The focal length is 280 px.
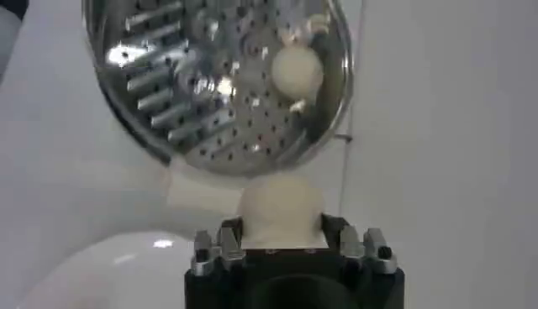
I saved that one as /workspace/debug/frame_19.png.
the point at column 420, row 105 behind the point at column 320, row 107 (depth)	9.6 centimetres
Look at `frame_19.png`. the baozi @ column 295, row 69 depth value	35.5 centimetres
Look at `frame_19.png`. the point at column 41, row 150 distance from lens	38.1 centimetres
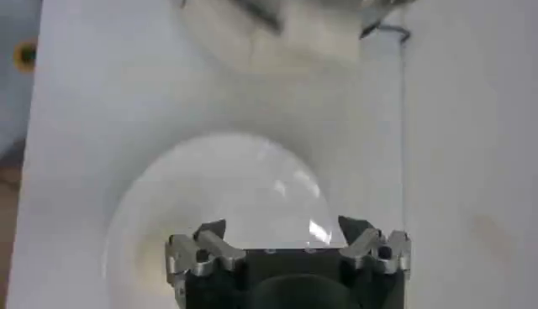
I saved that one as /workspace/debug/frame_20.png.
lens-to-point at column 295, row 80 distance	45.4 centimetres
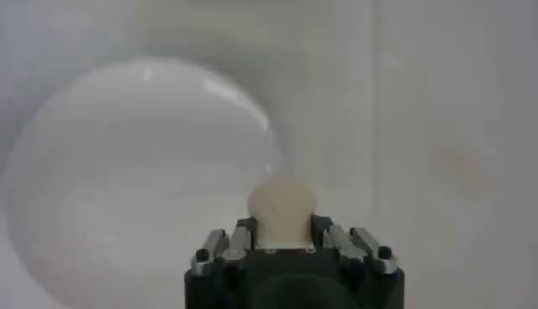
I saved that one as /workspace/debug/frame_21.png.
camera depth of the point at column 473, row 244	56.5 centimetres
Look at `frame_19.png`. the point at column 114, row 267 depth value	39.1 centimetres
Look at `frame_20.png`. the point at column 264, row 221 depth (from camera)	40.5 centimetres
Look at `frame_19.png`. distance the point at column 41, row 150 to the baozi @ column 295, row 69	37.1 centimetres
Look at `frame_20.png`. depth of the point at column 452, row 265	44.7 centimetres
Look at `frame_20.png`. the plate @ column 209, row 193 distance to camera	37.3 centimetres
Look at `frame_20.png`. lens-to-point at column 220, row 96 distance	39.9 centimetres
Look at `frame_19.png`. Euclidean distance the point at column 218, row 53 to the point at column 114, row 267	33.4 centimetres
